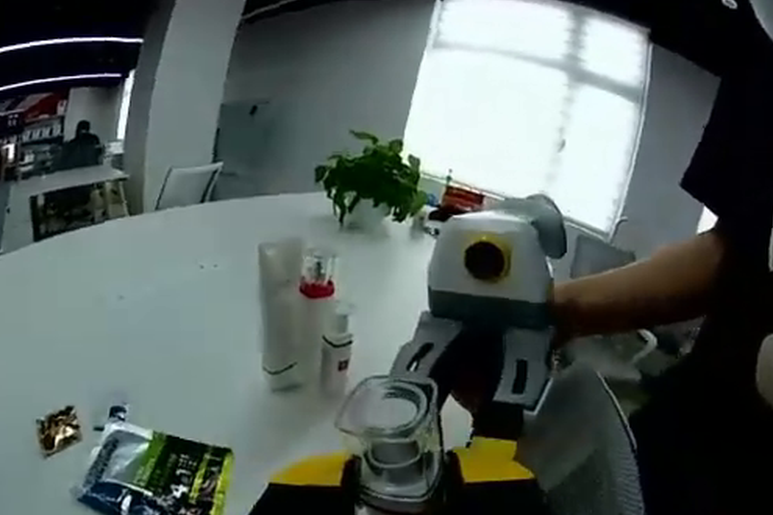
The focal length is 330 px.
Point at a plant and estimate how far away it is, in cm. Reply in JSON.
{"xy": [374, 180], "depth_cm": 101.9}
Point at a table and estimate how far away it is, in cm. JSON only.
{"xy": [114, 334], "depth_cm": 38.1}
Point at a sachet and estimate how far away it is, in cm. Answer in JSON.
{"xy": [161, 483], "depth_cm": 22.4}
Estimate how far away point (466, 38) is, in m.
1.971
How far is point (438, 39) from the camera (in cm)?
206.1
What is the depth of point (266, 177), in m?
3.119
